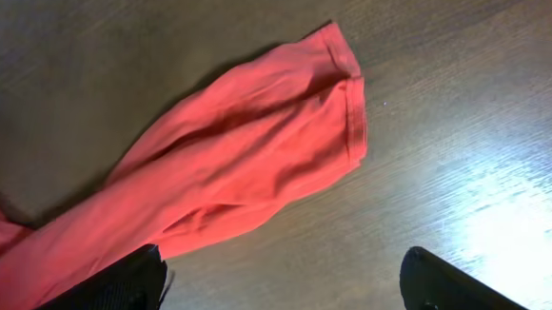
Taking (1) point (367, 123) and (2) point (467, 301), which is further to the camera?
(1) point (367, 123)

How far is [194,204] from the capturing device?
0.307 meters

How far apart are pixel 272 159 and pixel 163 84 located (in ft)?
0.434

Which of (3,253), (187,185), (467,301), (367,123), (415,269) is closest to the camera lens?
(467,301)

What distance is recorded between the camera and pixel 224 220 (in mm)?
317

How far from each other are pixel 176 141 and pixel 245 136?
0.071m

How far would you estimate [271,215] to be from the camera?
1.018 ft

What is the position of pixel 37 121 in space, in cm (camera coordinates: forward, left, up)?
(33.2, 25.6, 3.6)

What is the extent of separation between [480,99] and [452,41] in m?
0.057

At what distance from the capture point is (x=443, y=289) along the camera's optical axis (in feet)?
0.235

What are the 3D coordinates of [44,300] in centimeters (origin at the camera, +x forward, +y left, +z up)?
(33.7, 24.9, -15.7)

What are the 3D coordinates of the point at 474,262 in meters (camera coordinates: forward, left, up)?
(0.289, -0.189, -0.103)

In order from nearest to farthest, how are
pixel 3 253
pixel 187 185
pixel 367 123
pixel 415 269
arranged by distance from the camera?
pixel 415 269, pixel 367 123, pixel 187 185, pixel 3 253

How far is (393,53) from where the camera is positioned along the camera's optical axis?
274 mm

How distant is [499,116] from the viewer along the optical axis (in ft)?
0.882

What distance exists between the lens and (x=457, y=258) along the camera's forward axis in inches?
11.45

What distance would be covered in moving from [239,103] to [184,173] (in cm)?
9.0

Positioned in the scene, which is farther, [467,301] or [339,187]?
[339,187]

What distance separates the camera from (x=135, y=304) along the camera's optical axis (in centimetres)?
8.1

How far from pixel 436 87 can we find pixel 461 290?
9.81 inches

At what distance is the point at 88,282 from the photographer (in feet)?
0.227

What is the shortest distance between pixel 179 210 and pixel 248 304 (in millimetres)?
124

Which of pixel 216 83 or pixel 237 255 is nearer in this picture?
pixel 216 83
